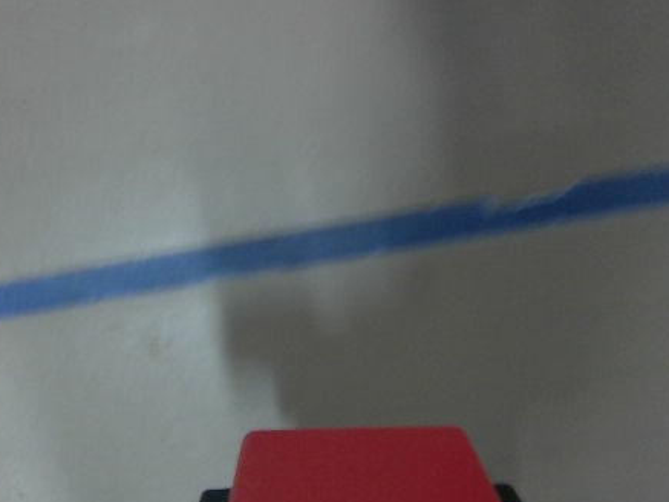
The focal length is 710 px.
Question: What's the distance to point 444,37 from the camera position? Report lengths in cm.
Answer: 20.6 centimetres.

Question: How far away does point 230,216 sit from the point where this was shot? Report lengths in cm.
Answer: 21.3 centimetres.

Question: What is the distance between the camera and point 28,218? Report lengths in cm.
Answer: 21.3 centimetres.

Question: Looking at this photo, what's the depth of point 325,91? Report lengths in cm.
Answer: 20.8 centimetres.

